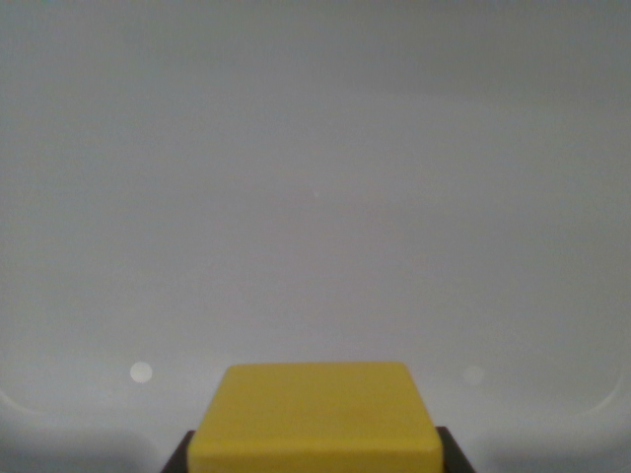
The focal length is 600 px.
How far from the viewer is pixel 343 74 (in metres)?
0.426

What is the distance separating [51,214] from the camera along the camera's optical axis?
0.434 metres

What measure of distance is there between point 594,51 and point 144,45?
0.314 meters

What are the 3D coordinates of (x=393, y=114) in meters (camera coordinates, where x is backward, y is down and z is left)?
(-0.429, -0.091, -0.053)

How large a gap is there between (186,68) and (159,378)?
226 millimetres

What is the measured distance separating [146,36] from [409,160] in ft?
0.666

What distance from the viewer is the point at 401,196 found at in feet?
1.431

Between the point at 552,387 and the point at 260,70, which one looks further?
the point at 552,387

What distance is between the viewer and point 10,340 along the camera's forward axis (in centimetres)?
44.3

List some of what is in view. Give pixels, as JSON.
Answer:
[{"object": "cube", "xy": [315, 414]}]

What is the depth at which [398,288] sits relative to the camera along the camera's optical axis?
0.443 m

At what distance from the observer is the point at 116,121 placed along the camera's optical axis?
42.7cm

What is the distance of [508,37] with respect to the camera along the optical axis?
42.4cm

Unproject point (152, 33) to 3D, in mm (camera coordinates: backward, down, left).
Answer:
(-421, -145, 116)

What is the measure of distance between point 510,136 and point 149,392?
1.058ft

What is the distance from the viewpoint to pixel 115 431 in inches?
17.76
